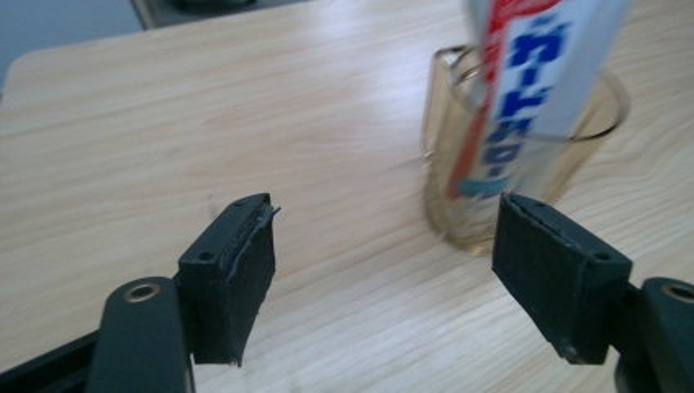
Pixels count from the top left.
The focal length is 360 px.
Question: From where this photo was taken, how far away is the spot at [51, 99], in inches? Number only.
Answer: 12.4

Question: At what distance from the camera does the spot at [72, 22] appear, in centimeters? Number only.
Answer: 107.2

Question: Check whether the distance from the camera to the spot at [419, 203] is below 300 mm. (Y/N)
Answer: Y.

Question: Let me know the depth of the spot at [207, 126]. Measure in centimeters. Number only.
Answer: 29.3

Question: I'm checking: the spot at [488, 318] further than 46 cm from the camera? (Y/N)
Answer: N.

